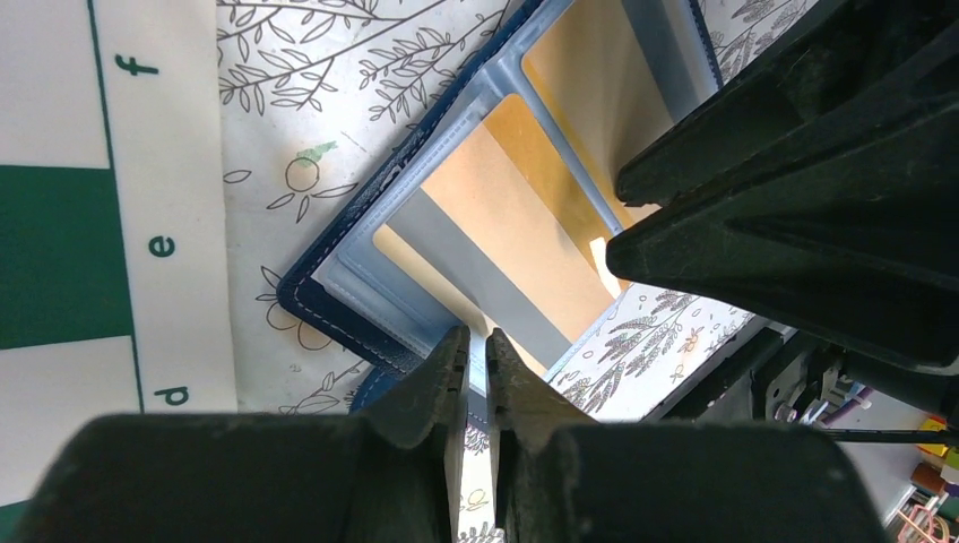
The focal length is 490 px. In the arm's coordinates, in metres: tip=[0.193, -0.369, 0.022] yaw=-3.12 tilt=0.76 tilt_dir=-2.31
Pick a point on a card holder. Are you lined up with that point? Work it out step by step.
Card holder: pixel (464, 242)
Where the gripper would land, going straight down: (457, 325)
Gap right in the picture ≈ -0.002 m
Gap up in the picture ≈ 0.031 m
Picture right, in the arm's axes = (cos(yaw), sin(yaw)) = (cos(-3.12), sin(-3.12)) = (-1.000, -0.022)
Picture up, in the arm's axes = (-sin(yaw), cos(yaw)) = (0.022, -1.000)
Move = gap right * picture right + gap up * picture up = -0.002 * (-1.000, -0.022) + 0.031 * (0.022, -1.000) = (0.003, -0.031) m
Target = tip + move = (0.193, -0.369) + (0.003, -0.031) = (0.196, -0.400) m
Distance to move = sqrt(0.003^2 + (-0.031)^2) = 0.031 m
Lined up (within 0.02 m)? 0.031 >= 0.02, so no
